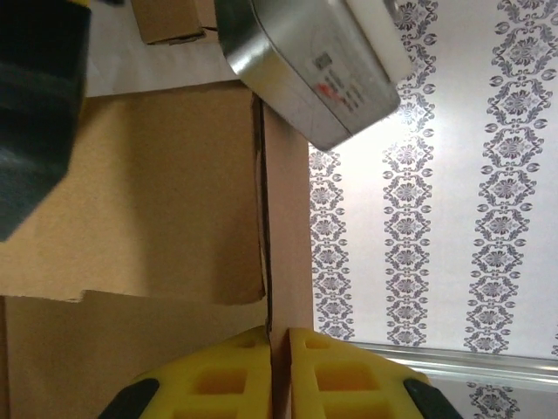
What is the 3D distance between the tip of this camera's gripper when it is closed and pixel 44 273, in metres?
0.07

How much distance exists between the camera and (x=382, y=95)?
7.0cm

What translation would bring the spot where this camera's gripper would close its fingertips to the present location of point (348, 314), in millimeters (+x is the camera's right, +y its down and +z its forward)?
(133, 160, 567)

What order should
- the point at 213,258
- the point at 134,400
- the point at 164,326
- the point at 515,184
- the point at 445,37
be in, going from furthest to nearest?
the point at 515,184
the point at 445,37
the point at 164,326
the point at 213,258
the point at 134,400

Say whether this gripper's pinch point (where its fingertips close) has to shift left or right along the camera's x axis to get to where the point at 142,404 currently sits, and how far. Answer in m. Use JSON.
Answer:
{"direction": "left", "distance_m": 0.023}

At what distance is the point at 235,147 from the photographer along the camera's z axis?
0.253 ft

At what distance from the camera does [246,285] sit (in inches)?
3.22

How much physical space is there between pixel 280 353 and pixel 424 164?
0.47m

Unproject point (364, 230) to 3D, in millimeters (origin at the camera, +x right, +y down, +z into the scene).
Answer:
(140, 28, 568)

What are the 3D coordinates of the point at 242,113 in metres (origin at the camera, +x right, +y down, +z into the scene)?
(-0.008, -0.022, 0.075)

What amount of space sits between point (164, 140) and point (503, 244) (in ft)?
1.89

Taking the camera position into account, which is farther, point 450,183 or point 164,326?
point 450,183

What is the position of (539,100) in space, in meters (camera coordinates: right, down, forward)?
(0.324, -0.140, 0.422)

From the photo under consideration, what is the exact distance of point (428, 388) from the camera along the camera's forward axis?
0.198 feet

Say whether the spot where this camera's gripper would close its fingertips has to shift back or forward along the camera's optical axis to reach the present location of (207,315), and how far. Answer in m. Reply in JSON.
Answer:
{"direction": "forward", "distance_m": 0.040}

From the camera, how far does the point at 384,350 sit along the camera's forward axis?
0.66 meters

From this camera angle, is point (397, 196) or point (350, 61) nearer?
point (350, 61)

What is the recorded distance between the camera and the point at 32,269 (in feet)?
0.33

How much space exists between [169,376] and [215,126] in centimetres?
5.3

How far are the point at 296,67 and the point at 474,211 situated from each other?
1.737 feet

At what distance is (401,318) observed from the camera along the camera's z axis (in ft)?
2.07

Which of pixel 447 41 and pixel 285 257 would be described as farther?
pixel 447 41

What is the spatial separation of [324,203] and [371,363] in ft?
1.64

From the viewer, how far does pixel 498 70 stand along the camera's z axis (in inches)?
16.45

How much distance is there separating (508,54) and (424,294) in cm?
38.3

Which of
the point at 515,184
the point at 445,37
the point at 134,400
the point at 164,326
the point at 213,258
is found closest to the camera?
the point at 134,400

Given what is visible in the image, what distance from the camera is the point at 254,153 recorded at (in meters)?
0.08
